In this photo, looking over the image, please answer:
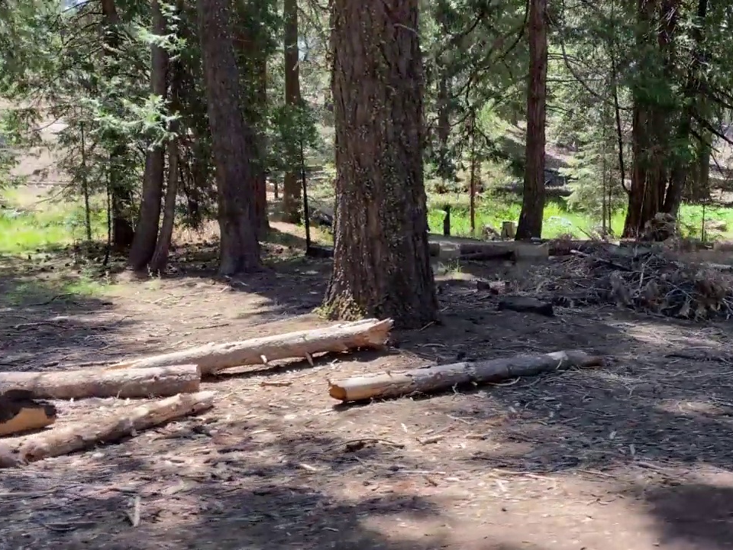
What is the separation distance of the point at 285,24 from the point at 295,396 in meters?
13.2

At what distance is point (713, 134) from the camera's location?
1887 centimetres

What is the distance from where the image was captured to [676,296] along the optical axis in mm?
10116

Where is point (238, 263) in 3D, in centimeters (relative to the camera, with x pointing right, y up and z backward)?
(-225, 19, -1467)

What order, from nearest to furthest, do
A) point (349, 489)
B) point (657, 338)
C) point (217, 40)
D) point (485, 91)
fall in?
point (349, 489), point (657, 338), point (217, 40), point (485, 91)

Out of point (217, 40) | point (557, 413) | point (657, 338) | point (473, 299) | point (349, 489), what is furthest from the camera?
point (217, 40)

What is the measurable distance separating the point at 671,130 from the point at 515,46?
3.71 metres

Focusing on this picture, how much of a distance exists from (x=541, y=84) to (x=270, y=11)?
614cm

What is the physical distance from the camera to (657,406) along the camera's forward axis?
6224mm

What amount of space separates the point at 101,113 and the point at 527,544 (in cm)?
1227

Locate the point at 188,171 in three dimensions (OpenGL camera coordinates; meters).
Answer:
(-3.54, 2.06, -16.62)

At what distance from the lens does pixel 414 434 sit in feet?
18.8

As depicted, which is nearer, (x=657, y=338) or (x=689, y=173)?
(x=657, y=338)

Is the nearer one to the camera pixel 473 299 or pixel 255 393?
pixel 255 393

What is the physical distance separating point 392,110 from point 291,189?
14943mm

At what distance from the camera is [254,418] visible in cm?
632

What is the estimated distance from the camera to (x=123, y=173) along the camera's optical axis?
16.8 meters

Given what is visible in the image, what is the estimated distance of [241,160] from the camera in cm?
1444

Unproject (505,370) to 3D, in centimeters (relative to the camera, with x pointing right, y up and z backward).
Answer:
(117, -80, -694)

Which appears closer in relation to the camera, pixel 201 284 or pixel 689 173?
pixel 201 284

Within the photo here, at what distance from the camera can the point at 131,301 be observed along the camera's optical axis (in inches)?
517

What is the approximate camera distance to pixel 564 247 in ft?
47.3

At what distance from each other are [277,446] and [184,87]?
11625 millimetres
